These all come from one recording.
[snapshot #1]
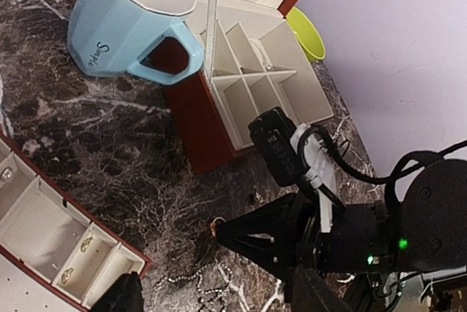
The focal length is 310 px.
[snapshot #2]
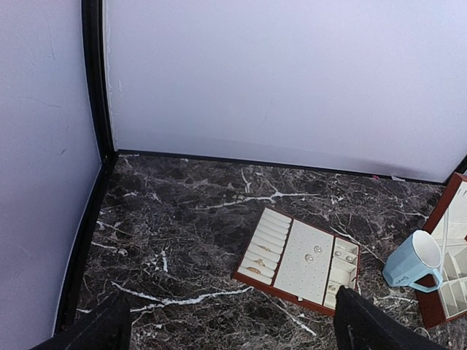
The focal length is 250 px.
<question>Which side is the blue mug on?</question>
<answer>right</answer>
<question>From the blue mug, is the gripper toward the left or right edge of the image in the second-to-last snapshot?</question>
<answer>right</answer>
